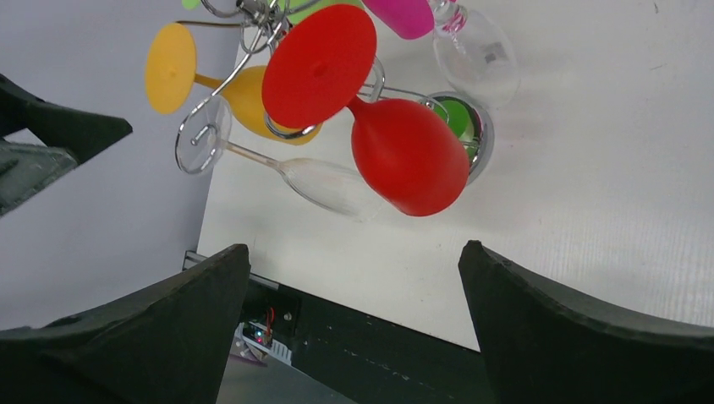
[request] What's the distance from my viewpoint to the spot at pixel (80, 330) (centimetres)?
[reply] 6.5
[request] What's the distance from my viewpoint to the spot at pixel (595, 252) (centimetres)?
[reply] 39.1
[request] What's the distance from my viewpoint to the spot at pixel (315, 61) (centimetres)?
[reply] 19.6
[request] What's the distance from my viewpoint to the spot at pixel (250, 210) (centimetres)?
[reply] 75.9
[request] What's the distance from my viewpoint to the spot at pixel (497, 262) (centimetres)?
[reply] 11.5
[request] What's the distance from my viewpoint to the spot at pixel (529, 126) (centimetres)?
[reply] 45.3
